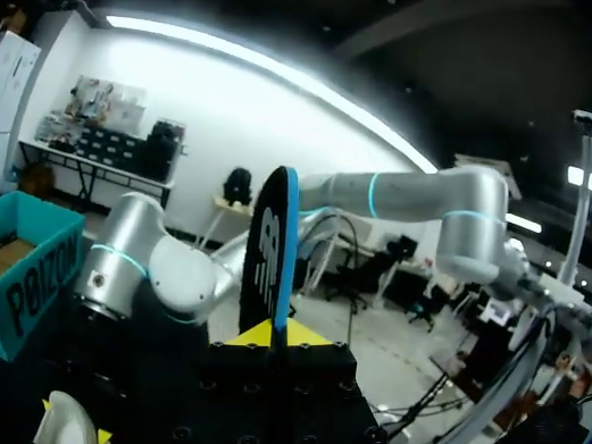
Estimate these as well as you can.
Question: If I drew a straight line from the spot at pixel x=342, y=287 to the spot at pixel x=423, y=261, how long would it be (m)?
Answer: 2.02m

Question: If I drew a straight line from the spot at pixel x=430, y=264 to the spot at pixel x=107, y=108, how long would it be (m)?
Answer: 5.83m

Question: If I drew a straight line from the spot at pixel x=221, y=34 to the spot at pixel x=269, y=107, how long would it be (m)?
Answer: 1.16m

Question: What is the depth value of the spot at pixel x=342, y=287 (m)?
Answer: 3.33m

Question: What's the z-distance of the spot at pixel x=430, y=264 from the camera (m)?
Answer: 4.12m

